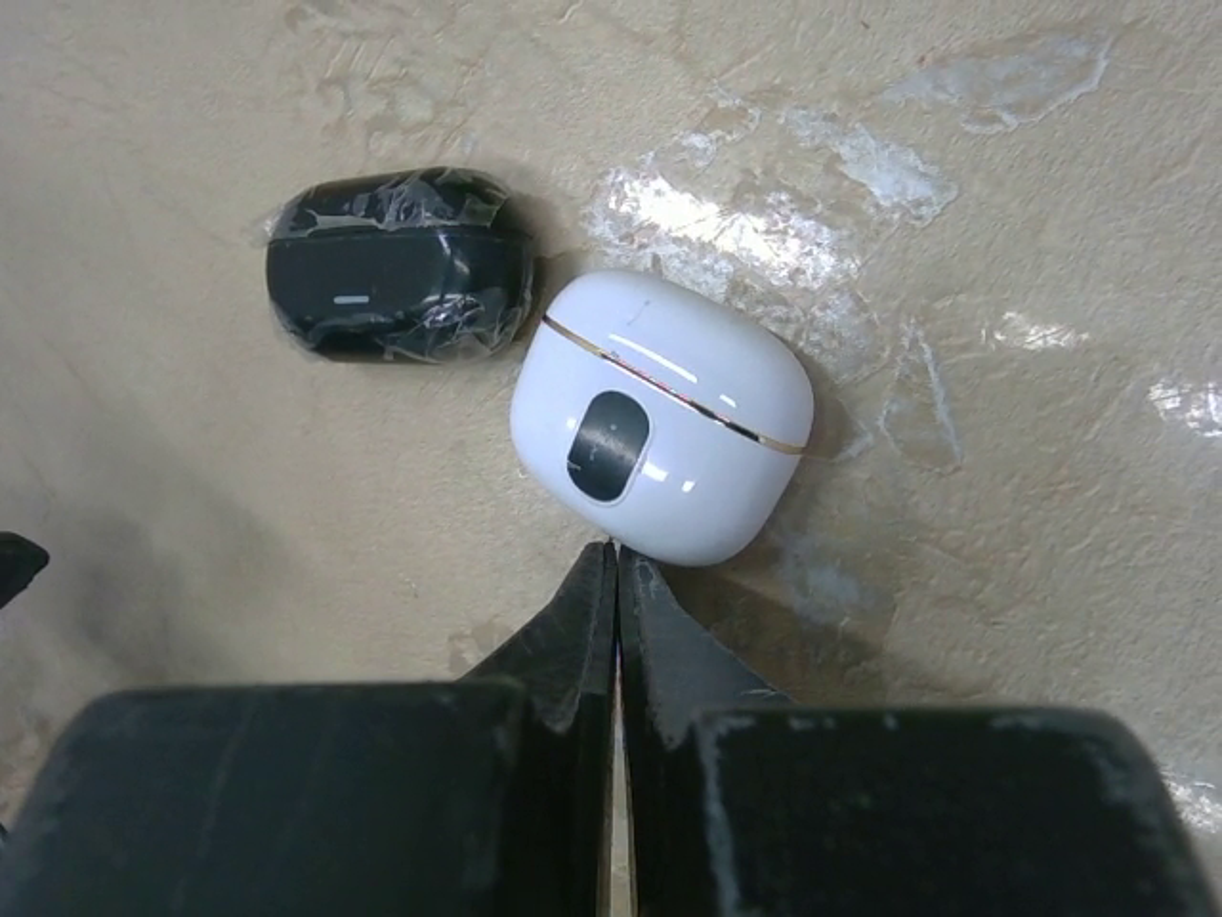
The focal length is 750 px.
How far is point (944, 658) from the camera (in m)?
0.126
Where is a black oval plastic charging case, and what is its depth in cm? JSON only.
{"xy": [409, 266], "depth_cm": 14.3}
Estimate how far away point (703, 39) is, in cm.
13.9
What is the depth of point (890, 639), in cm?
13.0
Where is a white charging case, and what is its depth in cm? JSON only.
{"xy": [663, 415], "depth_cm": 12.1}
